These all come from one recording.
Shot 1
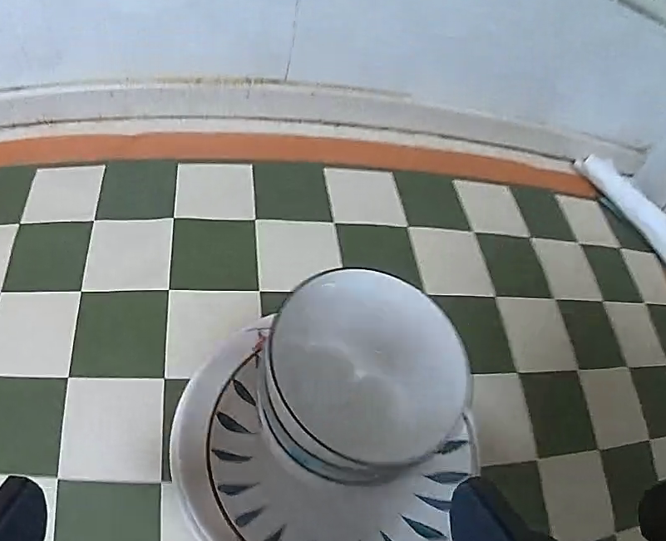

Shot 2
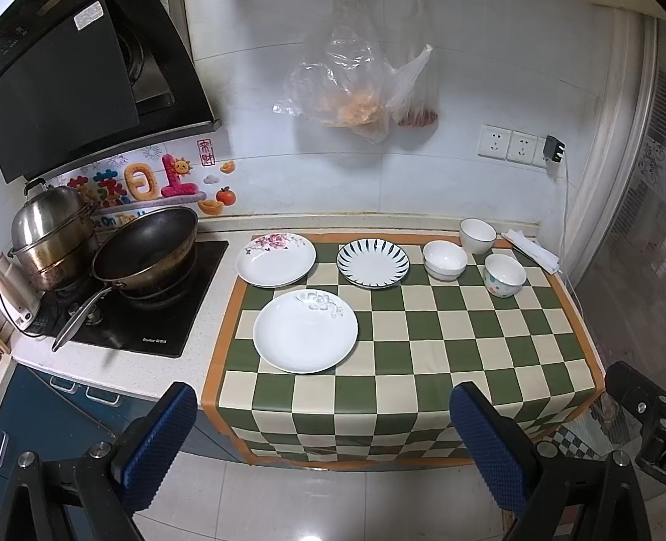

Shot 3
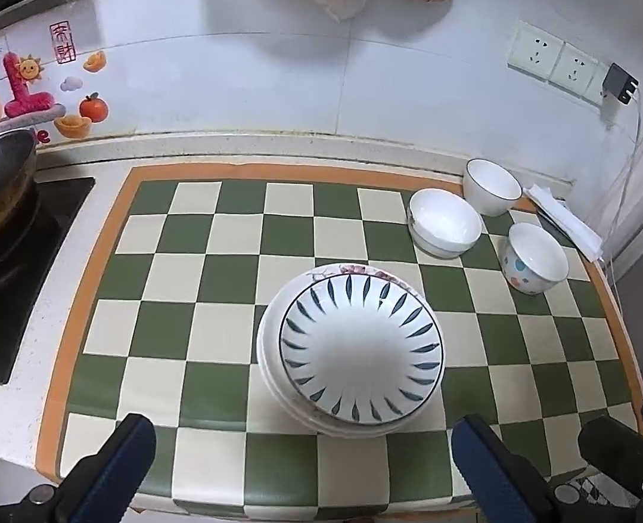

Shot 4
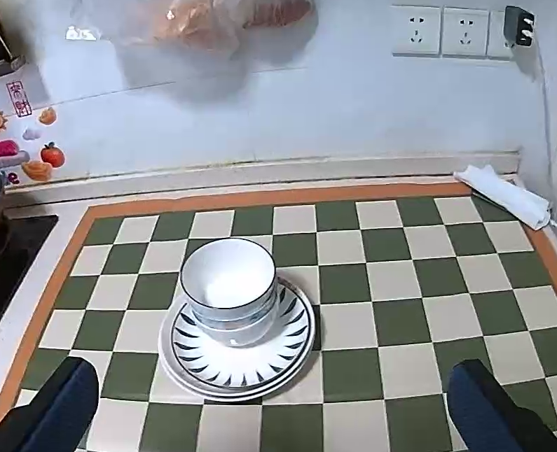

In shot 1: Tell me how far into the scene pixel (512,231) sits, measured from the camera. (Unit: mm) 540
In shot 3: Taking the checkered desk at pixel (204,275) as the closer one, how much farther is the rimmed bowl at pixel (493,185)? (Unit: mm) 148
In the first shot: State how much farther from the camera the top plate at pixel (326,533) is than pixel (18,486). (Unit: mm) 207
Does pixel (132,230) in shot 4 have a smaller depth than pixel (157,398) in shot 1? no
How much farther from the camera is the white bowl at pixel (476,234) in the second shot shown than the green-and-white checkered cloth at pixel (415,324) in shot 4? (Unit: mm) 249
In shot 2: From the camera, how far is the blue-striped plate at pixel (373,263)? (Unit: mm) 790
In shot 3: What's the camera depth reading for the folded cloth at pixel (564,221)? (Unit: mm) 622
